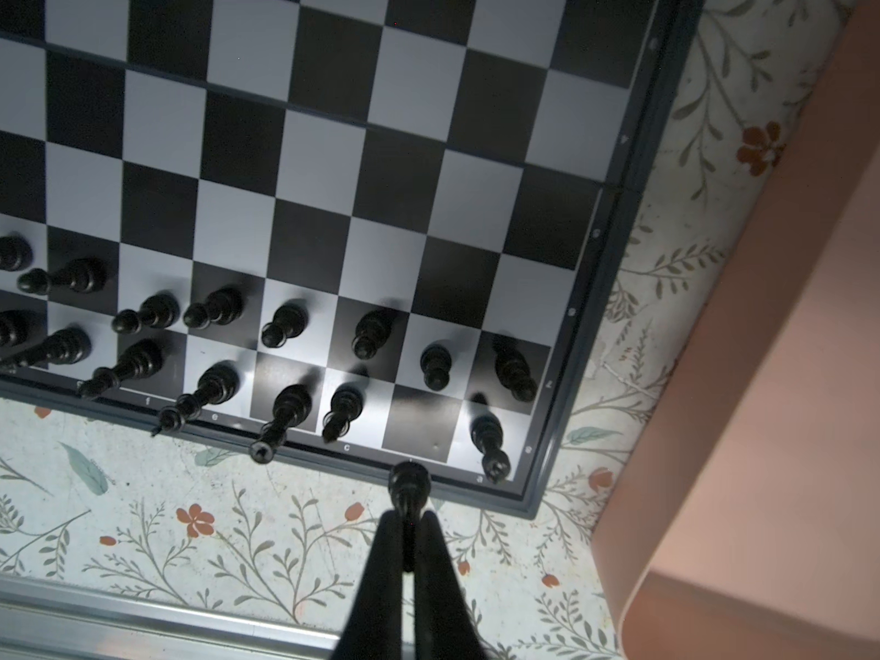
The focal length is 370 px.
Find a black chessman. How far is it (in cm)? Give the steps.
Location: (219, 381)
Edge pixels: (161, 431), (234, 371)
Size in the image = √((234 - 161)² + (431 - 371)²) = 94 px
True size ≈ 3.3 cm
Depth = focal length · true size / size in the image = 370 · 3.3 / 94 = 13.0 cm
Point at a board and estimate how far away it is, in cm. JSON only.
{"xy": [344, 159], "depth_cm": 12.7}
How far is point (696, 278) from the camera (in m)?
0.153
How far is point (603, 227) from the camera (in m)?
0.130
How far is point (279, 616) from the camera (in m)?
0.196
